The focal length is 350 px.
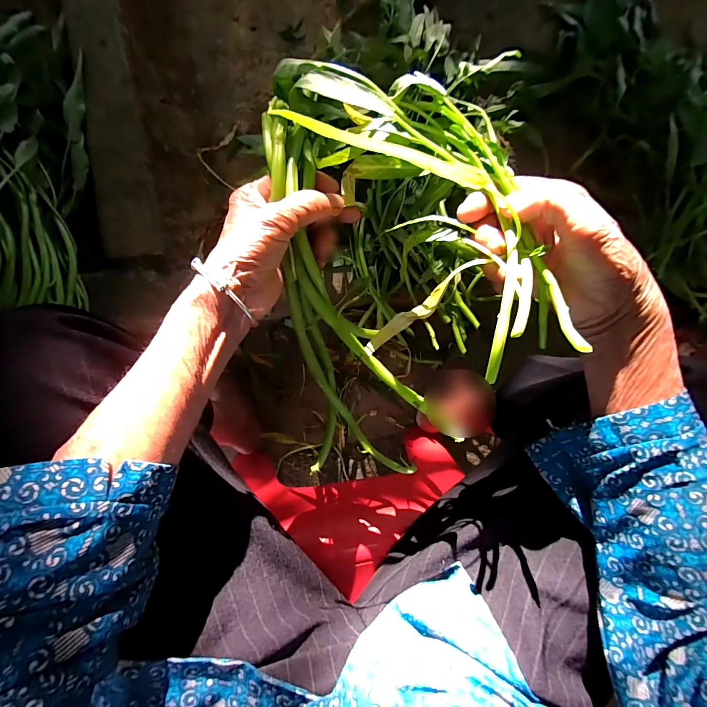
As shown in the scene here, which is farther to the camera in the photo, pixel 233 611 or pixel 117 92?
pixel 117 92

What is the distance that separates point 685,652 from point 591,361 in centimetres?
18.1

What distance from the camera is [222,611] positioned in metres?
0.264

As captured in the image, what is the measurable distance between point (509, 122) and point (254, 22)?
45.8cm

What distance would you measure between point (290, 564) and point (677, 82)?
0.904 m

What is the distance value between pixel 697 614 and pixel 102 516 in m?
0.349

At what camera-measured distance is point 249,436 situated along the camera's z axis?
63.4 centimetres

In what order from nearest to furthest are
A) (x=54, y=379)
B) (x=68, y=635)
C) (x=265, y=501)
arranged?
(x=68, y=635)
(x=54, y=379)
(x=265, y=501)

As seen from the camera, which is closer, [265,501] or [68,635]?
[68,635]

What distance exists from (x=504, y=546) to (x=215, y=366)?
0.288 metres

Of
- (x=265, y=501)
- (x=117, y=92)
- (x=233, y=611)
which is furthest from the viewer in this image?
(x=117, y=92)

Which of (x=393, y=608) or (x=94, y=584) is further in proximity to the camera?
(x=393, y=608)

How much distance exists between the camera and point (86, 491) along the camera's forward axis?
185 millimetres

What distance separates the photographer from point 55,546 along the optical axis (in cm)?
17.7

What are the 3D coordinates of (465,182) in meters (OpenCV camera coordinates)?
(0.063, -0.097, 0.200)

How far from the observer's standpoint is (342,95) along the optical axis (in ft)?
0.744

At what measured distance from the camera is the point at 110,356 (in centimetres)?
24.5

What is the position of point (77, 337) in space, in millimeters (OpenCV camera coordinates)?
(-181, -10, 231)

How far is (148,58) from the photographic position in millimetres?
548

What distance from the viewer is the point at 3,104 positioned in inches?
17.61

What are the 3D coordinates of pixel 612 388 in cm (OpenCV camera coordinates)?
(17.8, 2.4, 24.3)

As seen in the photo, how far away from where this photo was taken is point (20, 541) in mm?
174

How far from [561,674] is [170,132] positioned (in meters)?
0.798
